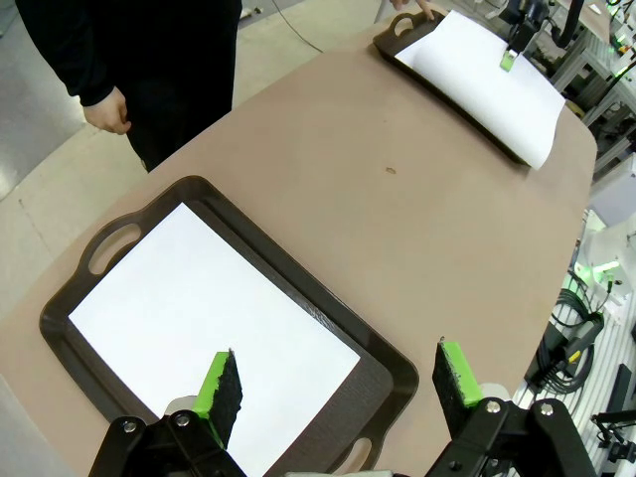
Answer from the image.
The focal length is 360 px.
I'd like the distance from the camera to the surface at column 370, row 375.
414 millimetres.
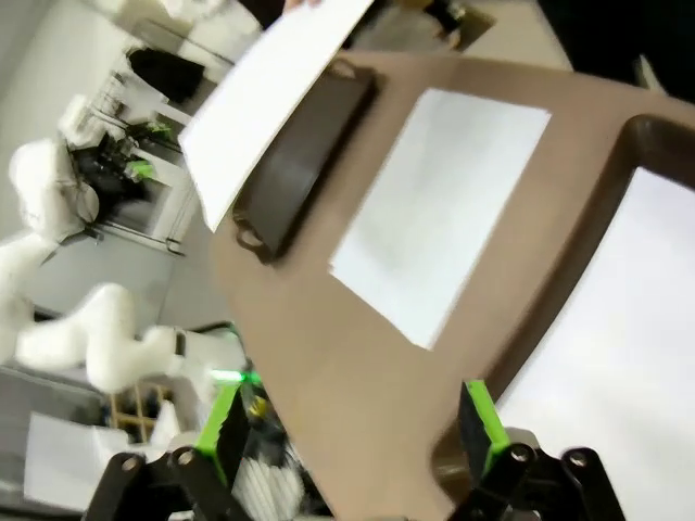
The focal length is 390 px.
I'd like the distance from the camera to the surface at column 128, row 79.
3164 millimetres.
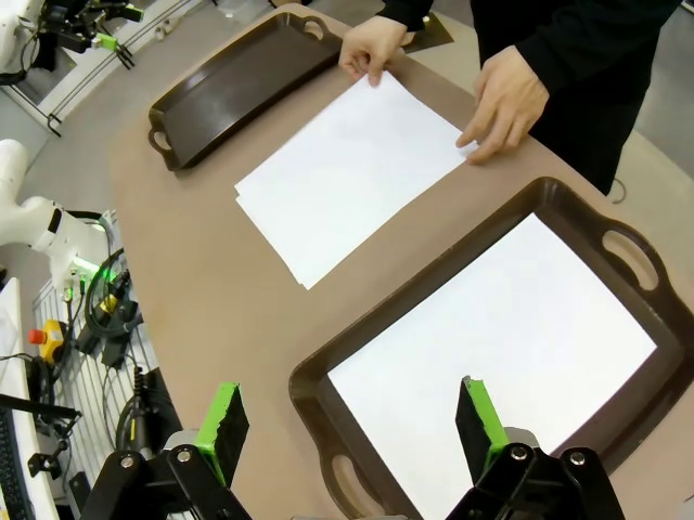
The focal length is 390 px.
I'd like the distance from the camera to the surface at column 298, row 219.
522 millimetres.
